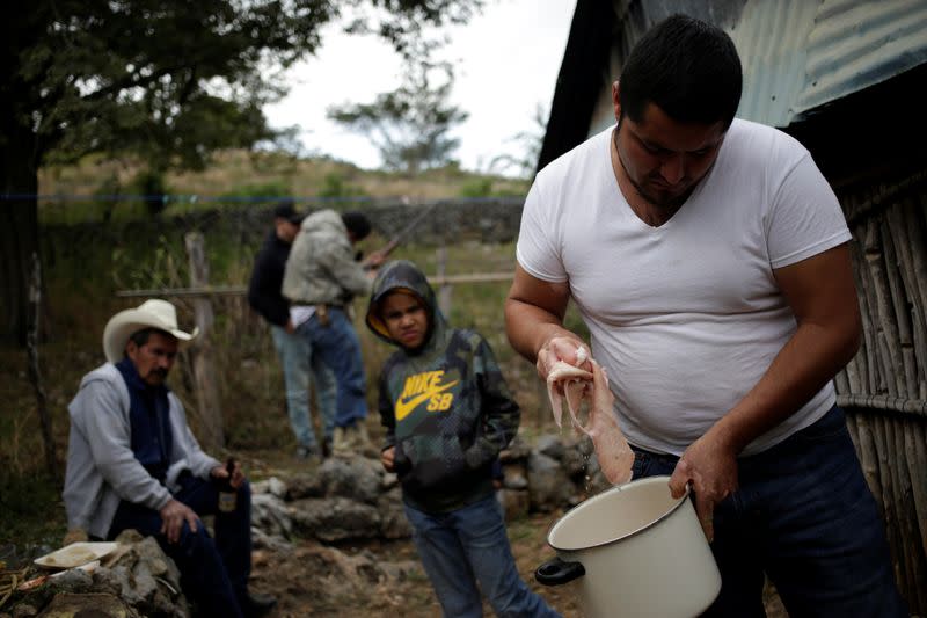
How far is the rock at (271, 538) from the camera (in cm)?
553.5
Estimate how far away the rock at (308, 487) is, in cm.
630.5
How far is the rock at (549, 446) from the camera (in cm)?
672.3
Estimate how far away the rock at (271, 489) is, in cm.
621.5
